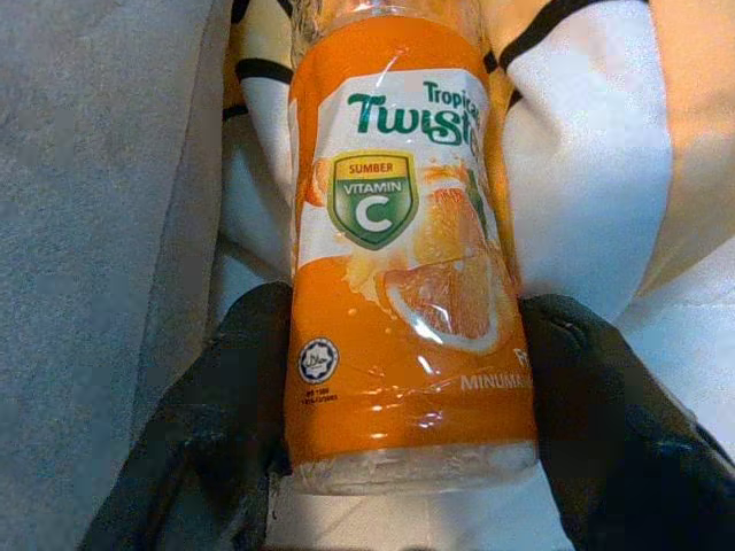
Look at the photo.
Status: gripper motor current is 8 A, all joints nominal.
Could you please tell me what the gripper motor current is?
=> The gripper motor current is 8 A.
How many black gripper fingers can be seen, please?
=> There are two black gripper fingers in view.
Tell me the distance from the camera to the orange juice bottle at pixel (x=401, y=253). Use a full sentence.
=> Relative to the camera, the orange juice bottle at pixel (x=401, y=253) sits at a depth of 8.2 centimetres.
How far away does the point at (x=623, y=208) sit from the point where this was shot? Use a full sentence.
=> From the lens, the point at (x=623, y=208) is about 8.9 centimetres away.
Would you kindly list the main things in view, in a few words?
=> Plastic bottle, black gripper fingers, patterned fabric
How far does the camera sit from the point at (x=221, y=378)? Use a full sentence.
=> Along the camera's viewing axis, the point at (x=221, y=378) is 6.8 centimetres out.
Which is nearest the camera out of the point at (x=704, y=162) and the point at (x=249, y=208)? Use a full sentence.
=> When the point at (x=704, y=162) and the point at (x=249, y=208) are compared by distance to the camera, the closer is the point at (x=704, y=162).
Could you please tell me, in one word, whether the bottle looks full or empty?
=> Empty
